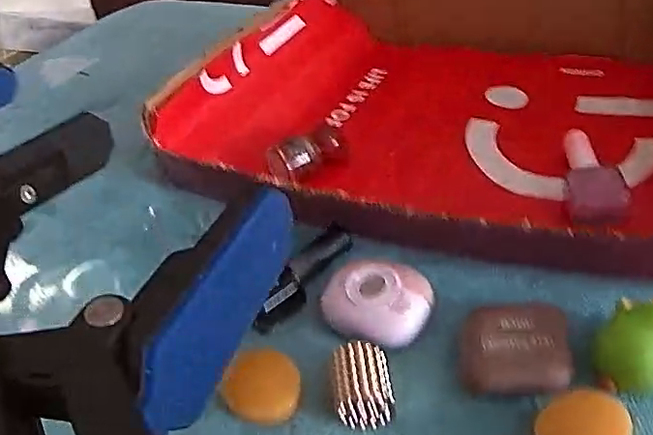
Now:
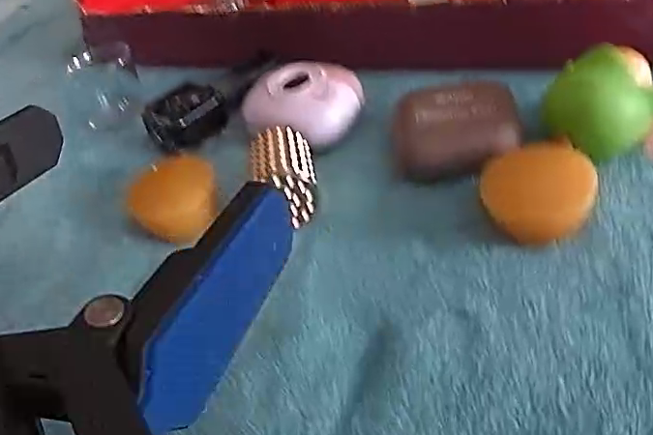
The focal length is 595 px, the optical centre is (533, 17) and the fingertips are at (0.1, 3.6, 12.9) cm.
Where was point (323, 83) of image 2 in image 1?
[398, 291]
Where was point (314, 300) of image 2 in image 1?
out of view
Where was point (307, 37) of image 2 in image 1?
[381, 225]
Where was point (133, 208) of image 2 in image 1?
[223, 393]
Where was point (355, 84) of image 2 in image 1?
[427, 292]
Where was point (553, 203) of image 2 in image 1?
out of view
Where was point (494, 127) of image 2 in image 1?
[550, 362]
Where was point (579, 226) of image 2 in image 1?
out of view
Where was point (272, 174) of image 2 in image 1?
[356, 397]
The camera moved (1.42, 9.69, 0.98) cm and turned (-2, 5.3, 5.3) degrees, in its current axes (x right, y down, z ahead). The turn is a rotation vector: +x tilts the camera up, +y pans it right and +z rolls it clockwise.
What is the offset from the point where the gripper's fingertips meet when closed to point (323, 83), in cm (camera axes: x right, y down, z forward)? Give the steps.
Same point in image 1: (398, 291)
Lens distortion: too large to triangulate
Depth ≈ 23.6 cm
Right of the camera ≈ -8.8 cm
Down from the camera ≈ 2.8 cm
From the fingertips = (right, down, depth) - fingertips = (-8.8, 2.8, 23.6) - (0.1, 3.6, 12.9) = (-8.9, -0.8, 10.7) cm
Between the fingers? no
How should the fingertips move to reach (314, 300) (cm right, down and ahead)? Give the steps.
Same point in image 1: out of view, so can't triangulate
Depth ≈ 15.7 cm
Right of the camera ≈ -6.6 cm
Down from the camera ≈ 8.6 cm
From the fingertips = (right, down, depth) - fingertips = (-6.6, 8.6, 15.7) - (0.1, 3.6, 12.9) = (-6.7, 5.0, 2.8) cm
Between the fingers? no
